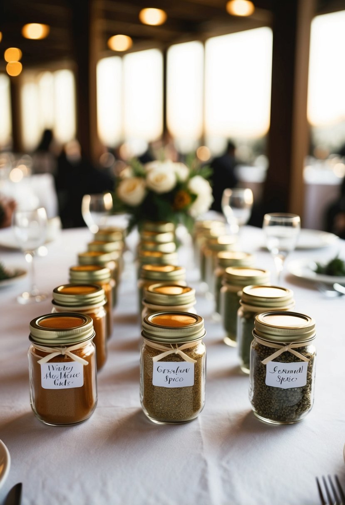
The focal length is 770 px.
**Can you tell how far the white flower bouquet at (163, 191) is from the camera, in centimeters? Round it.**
Looks like 167 centimeters.

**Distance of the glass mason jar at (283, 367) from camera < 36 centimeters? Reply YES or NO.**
NO.

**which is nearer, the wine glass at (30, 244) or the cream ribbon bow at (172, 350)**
The cream ribbon bow is closer.

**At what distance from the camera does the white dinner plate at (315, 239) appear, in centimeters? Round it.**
Roughly 194 centimeters from the viewpoint.

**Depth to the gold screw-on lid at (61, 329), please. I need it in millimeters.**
Around 898 millimeters.

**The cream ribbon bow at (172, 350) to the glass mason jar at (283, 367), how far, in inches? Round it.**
Approximately 5 inches.

